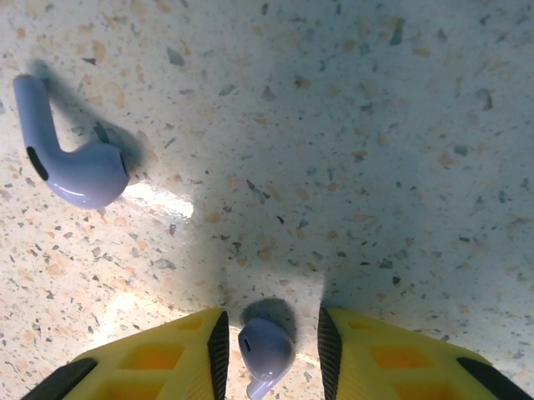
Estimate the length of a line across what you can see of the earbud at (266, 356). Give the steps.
True size ≈ 1.4 cm
Edges: (245, 361), (294, 352)
Size in the image = √((294 − 245)² + (361 − 352)²) = 50 px
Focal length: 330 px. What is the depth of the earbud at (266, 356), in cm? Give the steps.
Distance from the camera = focal length × true size ÷ size in the image = 330 × 1.4 ÷ 50 = 9.2 cm
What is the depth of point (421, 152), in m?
0.07
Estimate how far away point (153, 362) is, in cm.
7.1
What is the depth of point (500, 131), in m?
0.07
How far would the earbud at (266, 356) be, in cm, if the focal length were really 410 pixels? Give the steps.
Distance from the camera = focal length × true size ÷ size in the image = 410 × 1.4 ÷ 50 = 11.5 cm
